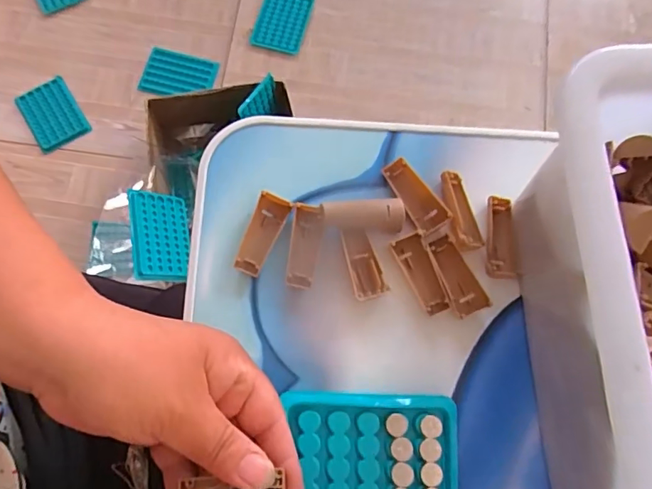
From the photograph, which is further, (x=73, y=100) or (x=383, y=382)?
(x=73, y=100)

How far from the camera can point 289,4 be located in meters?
0.984

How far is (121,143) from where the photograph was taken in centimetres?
87.3

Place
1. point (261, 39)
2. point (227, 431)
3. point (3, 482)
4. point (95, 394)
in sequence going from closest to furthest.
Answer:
point (95, 394) < point (227, 431) < point (3, 482) < point (261, 39)

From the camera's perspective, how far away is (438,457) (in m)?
0.258

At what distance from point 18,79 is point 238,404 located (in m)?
0.922

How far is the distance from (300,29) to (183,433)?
36.25 inches

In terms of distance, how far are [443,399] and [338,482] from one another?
0.234 ft

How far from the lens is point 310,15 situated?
0.977m

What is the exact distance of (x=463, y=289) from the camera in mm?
302

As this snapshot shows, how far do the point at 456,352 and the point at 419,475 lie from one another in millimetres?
70

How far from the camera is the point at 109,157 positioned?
2.851ft

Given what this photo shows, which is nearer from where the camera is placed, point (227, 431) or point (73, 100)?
point (227, 431)

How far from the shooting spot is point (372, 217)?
302 mm

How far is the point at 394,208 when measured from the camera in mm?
302

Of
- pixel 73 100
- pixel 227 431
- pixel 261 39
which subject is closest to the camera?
pixel 227 431

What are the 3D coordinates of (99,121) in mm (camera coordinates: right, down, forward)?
(-415, -224, 884)

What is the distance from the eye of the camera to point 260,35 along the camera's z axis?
96.8cm

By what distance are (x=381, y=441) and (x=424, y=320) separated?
0.073m

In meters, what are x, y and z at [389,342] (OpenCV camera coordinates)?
(0.037, 0.058, 0.292)

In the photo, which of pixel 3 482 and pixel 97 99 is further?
pixel 97 99

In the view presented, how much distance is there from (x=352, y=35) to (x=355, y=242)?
76.9 cm

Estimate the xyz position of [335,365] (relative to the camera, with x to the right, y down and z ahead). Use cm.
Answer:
(0.5, 7.1, 28.7)
